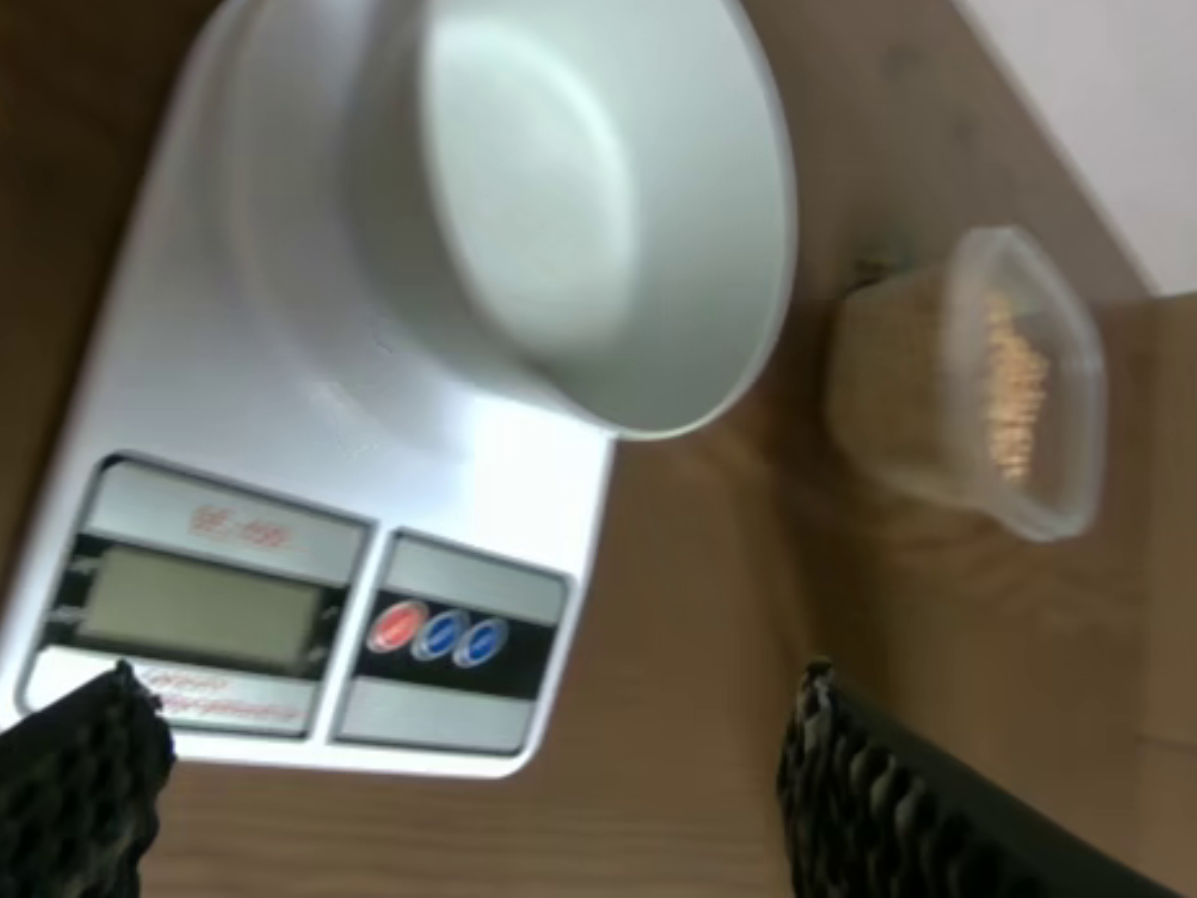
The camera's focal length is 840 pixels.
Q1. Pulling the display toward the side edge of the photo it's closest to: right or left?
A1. left

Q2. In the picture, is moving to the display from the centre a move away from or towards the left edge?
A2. towards

